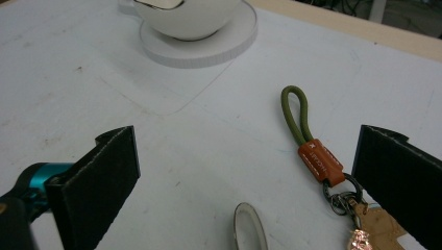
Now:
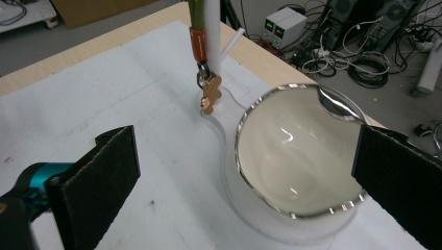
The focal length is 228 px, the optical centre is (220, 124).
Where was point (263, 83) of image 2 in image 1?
out of view
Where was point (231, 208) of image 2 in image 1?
[148, 58]
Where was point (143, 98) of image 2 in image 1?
[74, 13]
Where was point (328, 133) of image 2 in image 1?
out of view
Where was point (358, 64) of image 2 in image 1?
hidden
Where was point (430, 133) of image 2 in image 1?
hidden
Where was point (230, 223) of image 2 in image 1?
[147, 66]
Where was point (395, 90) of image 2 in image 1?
hidden
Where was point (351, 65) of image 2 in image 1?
hidden
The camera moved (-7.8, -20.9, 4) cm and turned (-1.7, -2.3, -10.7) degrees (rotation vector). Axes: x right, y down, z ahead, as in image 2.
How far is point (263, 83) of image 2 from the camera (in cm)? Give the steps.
Same point in image 1: out of view, so can't triangulate
Estimated depth ≈ 37.3 cm
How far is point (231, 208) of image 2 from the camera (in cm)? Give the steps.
Same point in image 1: (148, 58)
Lens distortion: small
With the camera's turn undone = (148, 58) rotated by (1.7, 2.3, 10.7) degrees = (171, 40)
Shift in y = 40 − 208 = -168 px
Pixels from centre = 40 − 124 = -84 px
Depth = (focal length × move down − pixels from centre × move ahead) / shift = (228 × (-20.9) − (-84) × 4) / (-168) = (-4765.2 − (-336)) / (-168) = -4429.2 / (-168) = 26.4 cm
